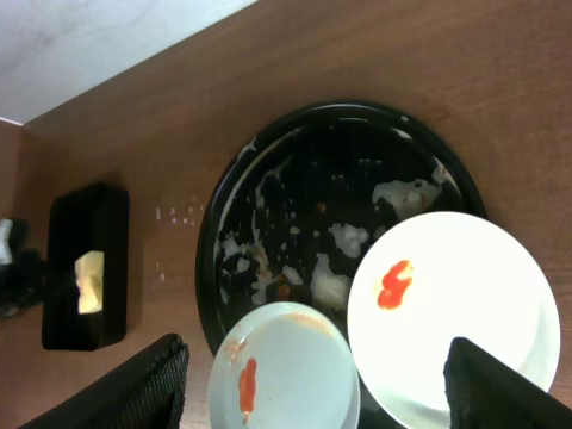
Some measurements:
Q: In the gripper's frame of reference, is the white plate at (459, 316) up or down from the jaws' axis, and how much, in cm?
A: 15.3cm down
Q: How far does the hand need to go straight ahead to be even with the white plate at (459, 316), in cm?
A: ~20.2cm
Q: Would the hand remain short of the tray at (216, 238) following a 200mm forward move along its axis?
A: yep
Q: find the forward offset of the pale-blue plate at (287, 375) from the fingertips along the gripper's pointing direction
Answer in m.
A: ~0.241m
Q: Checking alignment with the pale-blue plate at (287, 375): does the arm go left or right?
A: left
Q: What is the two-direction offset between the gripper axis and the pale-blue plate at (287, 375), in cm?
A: 3.0cm to the left, then 26.9cm down
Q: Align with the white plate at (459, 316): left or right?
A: right
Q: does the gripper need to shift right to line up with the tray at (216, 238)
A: nope
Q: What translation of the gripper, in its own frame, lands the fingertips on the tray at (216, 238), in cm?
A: 13.5cm to the left, then 17.8cm down, then 39.0cm forward
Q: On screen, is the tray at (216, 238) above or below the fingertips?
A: above
